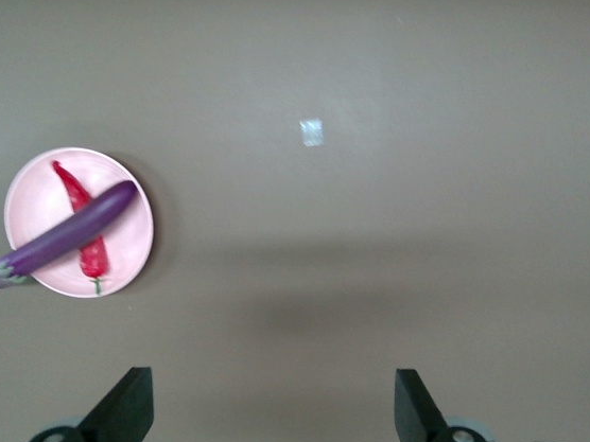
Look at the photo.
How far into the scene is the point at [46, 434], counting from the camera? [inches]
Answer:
4.2 in
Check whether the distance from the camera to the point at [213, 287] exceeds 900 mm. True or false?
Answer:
false
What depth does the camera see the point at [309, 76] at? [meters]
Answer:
0.518 m
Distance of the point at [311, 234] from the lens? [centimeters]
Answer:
54.5 cm
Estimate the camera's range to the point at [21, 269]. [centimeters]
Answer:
52.2 cm
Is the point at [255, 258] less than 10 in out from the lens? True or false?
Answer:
false
